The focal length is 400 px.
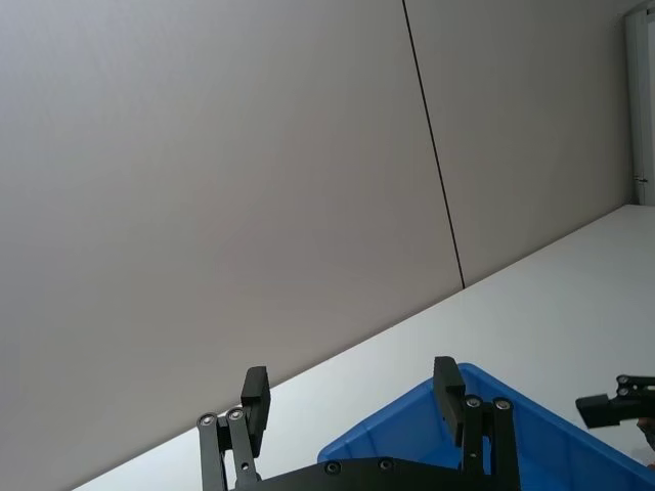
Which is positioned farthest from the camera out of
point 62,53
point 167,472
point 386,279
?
point 386,279

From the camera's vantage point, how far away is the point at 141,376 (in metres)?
0.506

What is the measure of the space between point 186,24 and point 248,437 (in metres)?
0.469

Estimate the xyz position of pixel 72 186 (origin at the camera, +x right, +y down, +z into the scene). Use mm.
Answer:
(-287, -59, 446)

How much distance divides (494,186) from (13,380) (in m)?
0.709

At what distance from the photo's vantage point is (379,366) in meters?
0.545

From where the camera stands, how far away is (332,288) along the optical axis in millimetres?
589

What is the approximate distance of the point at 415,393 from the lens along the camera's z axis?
37.7 cm

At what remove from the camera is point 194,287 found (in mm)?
514

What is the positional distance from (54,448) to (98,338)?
14.5cm

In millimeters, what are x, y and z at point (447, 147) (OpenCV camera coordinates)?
(182, -140, 619)

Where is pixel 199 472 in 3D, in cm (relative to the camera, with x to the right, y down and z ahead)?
(-14.8, 26.6, 45.5)

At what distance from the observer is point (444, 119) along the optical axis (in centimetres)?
60.8

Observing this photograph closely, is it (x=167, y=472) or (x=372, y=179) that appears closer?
(x=167, y=472)

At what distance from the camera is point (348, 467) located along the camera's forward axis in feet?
0.401

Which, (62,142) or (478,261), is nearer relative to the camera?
(62,142)

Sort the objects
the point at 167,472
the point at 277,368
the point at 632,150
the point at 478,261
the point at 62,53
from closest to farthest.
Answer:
1. the point at 62,53
2. the point at 167,472
3. the point at 277,368
4. the point at 478,261
5. the point at 632,150

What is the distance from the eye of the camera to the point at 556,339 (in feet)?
1.618

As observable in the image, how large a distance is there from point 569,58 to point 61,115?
743 millimetres

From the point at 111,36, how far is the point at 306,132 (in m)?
0.245

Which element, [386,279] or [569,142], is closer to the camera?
[386,279]

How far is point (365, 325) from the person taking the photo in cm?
62.1

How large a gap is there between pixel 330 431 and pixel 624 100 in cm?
75.3
